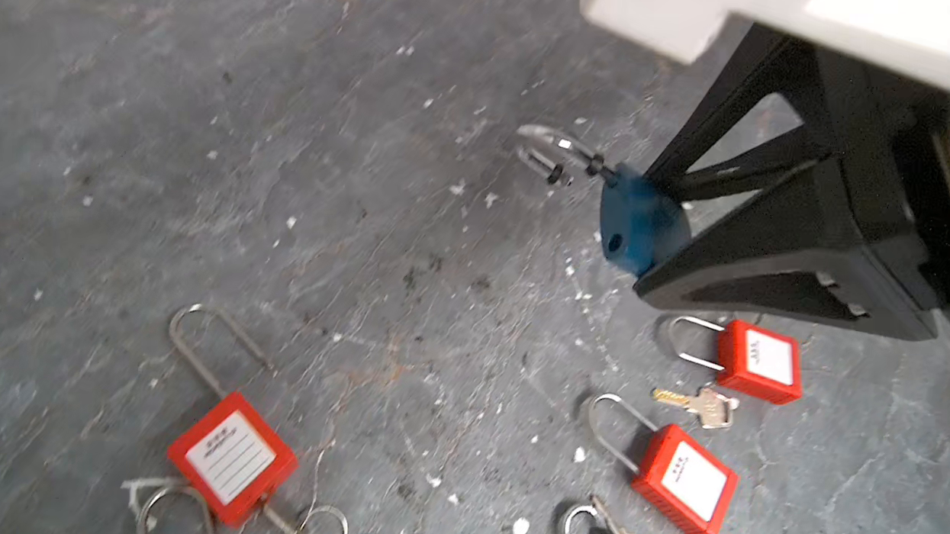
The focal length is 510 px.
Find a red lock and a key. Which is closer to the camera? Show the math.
Red lock: pixel (684, 480), depth ≈ 27.9 cm
Key: pixel (714, 406), depth ≈ 32.3 cm
Compare the depths: 27.9 < 32.3
Answer: red lock
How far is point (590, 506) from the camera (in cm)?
28.3
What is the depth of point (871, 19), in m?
0.089
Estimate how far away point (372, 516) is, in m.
0.260
